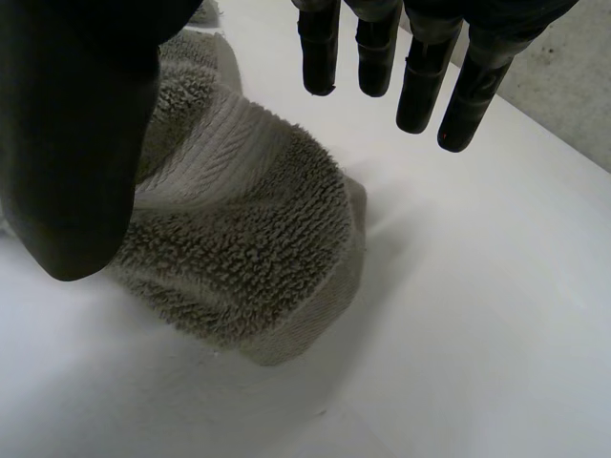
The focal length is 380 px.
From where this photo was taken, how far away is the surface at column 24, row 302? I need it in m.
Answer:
About 0.117 m
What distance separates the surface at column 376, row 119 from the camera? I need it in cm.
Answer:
About 31.3 cm
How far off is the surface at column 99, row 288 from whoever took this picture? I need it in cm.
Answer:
About 12.9 cm
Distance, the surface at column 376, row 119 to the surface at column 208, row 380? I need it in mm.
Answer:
About 253 mm
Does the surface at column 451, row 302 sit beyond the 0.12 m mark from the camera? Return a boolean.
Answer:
True
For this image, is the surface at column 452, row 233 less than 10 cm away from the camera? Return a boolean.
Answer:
False
